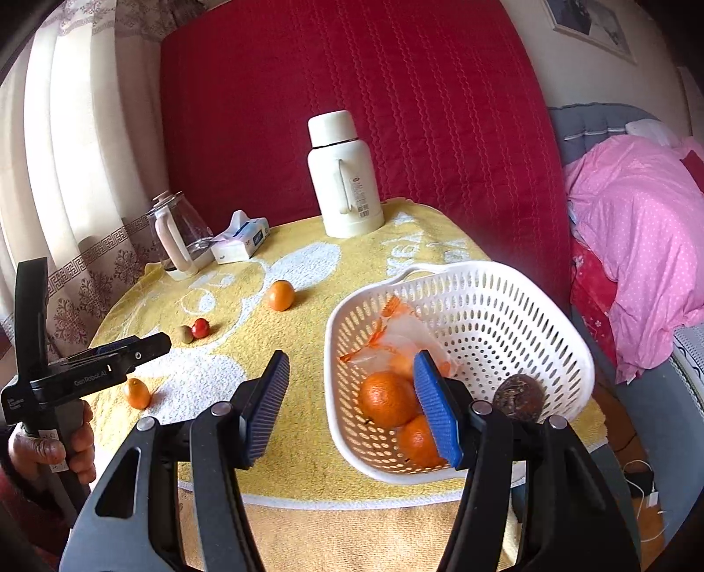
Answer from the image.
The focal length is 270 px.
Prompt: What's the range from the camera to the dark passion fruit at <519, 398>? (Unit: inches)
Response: 5.9 inches

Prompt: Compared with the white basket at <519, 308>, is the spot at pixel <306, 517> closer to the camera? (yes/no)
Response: Yes

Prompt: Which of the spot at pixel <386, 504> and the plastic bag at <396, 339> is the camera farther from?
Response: The plastic bag at <396, 339>

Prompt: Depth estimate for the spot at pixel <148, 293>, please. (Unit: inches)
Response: 20.8 inches

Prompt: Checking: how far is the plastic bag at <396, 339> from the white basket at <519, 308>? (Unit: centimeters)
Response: 11.1 centimeters

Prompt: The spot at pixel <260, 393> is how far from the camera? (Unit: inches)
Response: 3.4 inches

